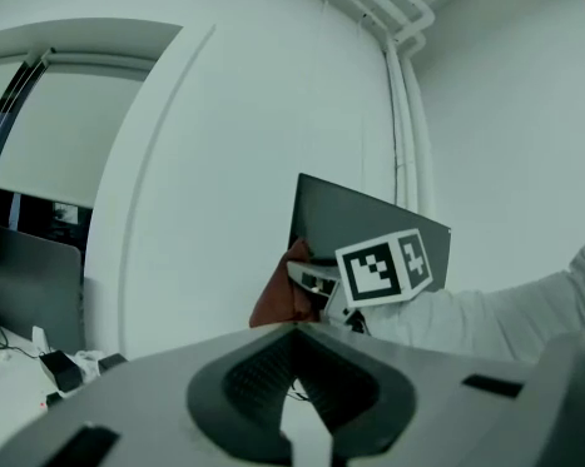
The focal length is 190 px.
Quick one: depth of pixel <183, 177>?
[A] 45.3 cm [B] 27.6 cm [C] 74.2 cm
A
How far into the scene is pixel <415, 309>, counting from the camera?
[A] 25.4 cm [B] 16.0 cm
B
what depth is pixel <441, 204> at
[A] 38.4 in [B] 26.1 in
A
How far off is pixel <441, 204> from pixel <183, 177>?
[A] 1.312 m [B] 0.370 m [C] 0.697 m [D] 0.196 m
A
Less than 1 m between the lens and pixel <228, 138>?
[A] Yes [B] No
A
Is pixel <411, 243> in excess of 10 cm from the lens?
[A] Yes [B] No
A
